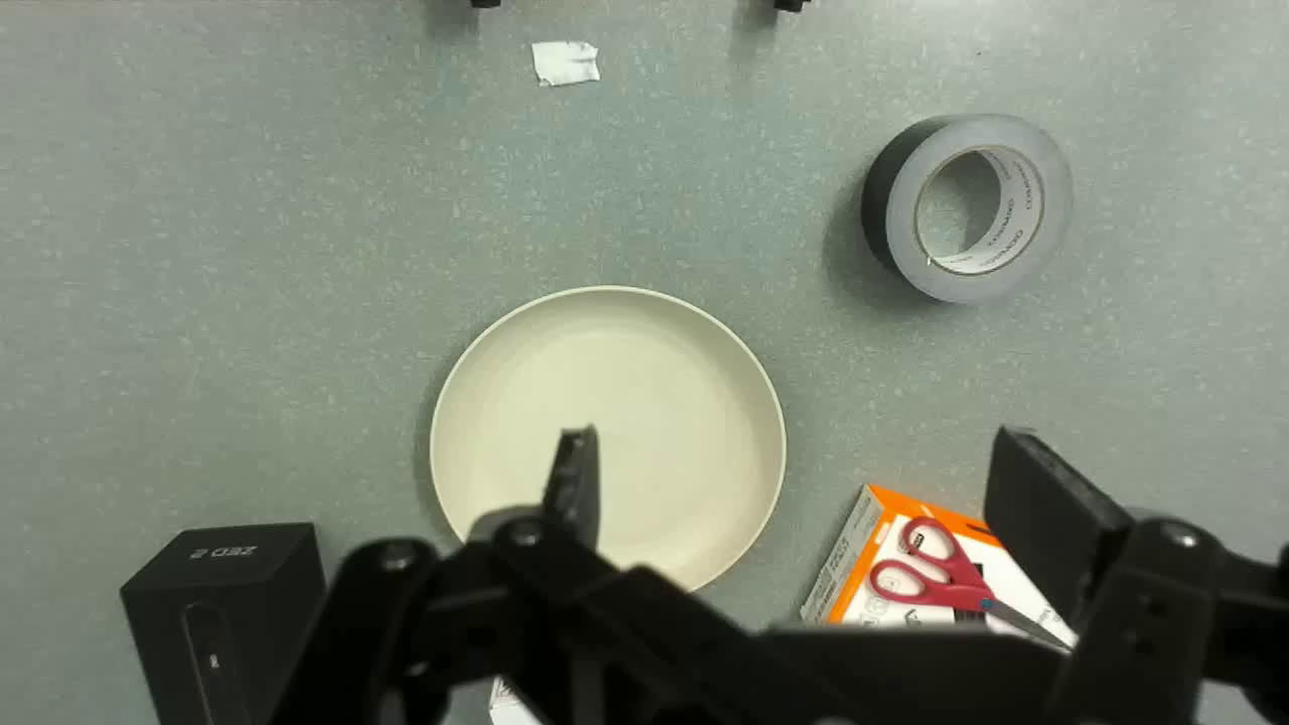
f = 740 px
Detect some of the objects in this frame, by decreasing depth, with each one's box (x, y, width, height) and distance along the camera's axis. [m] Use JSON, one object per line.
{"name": "orange and white box", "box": [801, 484, 275, 161], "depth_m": 0.547}
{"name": "beige round plate", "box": [429, 286, 357, 303], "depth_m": 0.547}
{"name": "red scissors", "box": [869, 517, 201, 134], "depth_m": 0.530}
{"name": "black ZED 2 box", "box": [121, 523, 204, 202], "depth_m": 0.492}
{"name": "white tape piece", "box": [532, 41, 68, 46], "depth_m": 0.474}
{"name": "white tape piece", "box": [862, 115, 211, 188], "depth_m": 0.472}

